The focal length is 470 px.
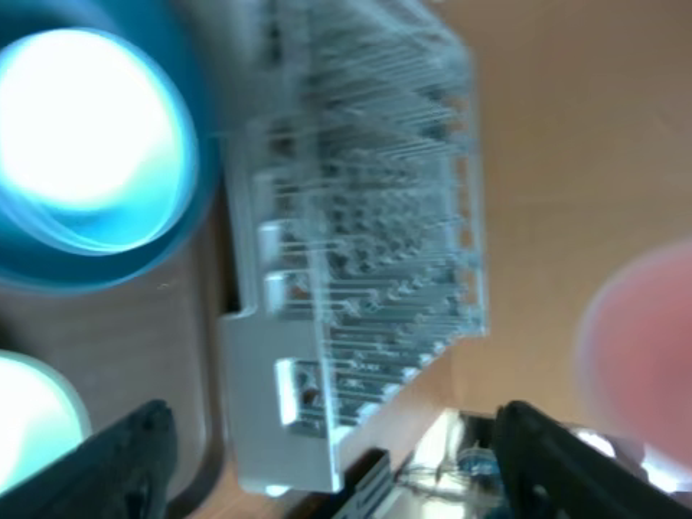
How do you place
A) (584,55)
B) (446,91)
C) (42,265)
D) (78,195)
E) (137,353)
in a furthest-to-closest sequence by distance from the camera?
(584,55)
(446,91)
(137,353)
(78,195)
(42,265)

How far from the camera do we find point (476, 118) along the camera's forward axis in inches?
34.82

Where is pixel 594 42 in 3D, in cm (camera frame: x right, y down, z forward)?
(41.0, -35.8, 77.8)

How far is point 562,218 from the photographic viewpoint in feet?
2.71

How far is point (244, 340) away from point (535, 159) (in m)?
0.67

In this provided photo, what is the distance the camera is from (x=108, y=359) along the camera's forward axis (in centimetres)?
30.5

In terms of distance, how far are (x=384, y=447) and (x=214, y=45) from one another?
556 mm

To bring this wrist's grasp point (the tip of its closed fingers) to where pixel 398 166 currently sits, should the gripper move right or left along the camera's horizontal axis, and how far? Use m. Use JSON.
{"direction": "right", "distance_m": 0.077}

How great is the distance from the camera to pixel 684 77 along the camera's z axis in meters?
0.72

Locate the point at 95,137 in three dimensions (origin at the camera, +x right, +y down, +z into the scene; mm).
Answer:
(-160, -78, 293)

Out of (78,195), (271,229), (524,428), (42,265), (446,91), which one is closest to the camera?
(524,428)

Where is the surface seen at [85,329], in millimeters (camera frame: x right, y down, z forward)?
(-166, 45, 293)

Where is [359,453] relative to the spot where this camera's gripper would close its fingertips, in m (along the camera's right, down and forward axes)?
(0.021, 0.216, 0.508)

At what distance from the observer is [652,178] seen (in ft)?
2.48

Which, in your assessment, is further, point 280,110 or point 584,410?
point 584,410

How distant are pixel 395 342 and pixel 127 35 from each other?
456 mm

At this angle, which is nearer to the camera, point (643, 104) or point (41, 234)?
point (41, 234)

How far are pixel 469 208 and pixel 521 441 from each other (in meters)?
0.70

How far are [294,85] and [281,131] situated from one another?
0.111ft

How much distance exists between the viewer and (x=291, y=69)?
13.25 inches

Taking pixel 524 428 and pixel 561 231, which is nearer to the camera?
pixel 524 428

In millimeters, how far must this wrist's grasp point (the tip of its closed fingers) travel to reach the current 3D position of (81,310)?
255

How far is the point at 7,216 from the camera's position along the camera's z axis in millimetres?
242

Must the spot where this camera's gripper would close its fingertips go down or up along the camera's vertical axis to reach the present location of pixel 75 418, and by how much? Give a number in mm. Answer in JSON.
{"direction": "down", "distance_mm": 49}

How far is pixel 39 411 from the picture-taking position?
0.774ft

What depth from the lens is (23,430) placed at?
242mm

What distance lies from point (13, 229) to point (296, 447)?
256 mm
